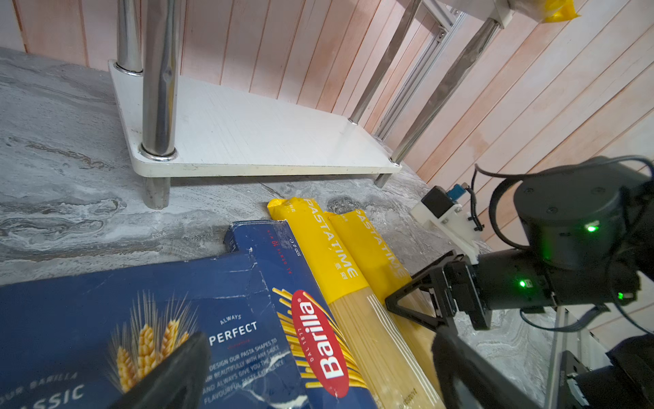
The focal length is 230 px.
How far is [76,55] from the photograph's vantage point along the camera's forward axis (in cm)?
37.5

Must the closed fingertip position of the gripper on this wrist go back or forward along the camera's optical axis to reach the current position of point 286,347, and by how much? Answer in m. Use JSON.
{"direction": "forward", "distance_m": 0.054}

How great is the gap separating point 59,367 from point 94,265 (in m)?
0.12

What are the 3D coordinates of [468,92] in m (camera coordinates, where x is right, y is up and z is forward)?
(0.467, 0.350, 0.717)

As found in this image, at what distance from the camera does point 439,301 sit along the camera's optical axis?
0.765 ft

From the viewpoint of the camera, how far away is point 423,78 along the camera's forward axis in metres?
0.80

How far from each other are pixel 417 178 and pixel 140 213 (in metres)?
0.73

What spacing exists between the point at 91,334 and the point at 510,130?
898 millimetres

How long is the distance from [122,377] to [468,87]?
0.93 metres

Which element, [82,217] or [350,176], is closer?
[82,217]

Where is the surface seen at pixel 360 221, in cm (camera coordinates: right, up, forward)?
(6.6, -1.6, 37.3)

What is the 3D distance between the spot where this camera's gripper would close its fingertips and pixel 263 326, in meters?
0.07

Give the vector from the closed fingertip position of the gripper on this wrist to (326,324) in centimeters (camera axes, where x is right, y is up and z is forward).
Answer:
(0.6, -4.4, 11.1)

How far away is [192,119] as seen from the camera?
280 mm

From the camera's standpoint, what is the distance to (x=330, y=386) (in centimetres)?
17.3

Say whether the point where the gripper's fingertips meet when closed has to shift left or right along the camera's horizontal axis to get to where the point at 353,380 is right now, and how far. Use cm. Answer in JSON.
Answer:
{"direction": "right", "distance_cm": 2.7}

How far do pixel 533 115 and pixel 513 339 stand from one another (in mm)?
560

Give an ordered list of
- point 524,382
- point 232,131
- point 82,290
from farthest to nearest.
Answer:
point 524,382 > point 232,131 > point 82,290

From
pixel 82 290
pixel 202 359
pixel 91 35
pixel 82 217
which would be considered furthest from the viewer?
pixel 91 35

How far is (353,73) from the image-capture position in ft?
2.26

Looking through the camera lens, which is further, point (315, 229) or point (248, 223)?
point (315, 229)

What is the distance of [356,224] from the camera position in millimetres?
363

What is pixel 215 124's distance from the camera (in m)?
0.30

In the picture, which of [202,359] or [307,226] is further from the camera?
[307,226]

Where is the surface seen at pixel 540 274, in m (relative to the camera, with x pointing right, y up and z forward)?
(0.207, -0.055, 0.214)

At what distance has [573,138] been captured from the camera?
22.54 inches

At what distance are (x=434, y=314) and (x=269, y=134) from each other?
12.44 inches
